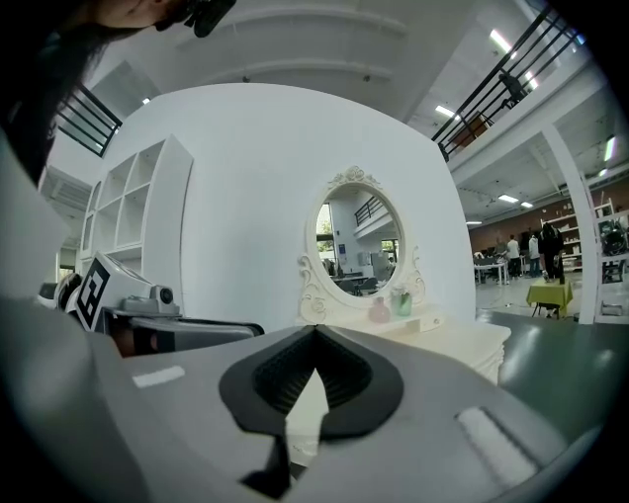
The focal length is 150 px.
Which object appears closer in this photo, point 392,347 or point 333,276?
point 392,347

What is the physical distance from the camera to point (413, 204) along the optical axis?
73.2cm

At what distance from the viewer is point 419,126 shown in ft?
9.17

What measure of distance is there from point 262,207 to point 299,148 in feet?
1.32

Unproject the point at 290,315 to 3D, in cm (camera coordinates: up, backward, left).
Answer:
(-30.2, -66.4, 11.4)

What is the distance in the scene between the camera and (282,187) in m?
0.72

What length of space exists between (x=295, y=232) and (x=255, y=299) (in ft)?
1.22

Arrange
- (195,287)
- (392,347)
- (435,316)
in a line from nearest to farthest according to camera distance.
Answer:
(392,347) → (435,316) → (195,287)

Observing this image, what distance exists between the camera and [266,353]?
0.06 meters

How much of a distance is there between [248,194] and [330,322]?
0.75 m

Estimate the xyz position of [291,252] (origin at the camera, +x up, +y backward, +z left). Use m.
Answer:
(-0.005, -0.691, 0.109)

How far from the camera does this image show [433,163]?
2.626 ft

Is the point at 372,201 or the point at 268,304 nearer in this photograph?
the point at 268,304

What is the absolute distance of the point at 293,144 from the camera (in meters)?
0.75

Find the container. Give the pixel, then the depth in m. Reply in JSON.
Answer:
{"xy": [379, 312], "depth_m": 0.602}

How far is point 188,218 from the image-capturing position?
696 mm

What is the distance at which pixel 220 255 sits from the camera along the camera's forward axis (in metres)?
0.68

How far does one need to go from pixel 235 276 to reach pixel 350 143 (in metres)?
0.97
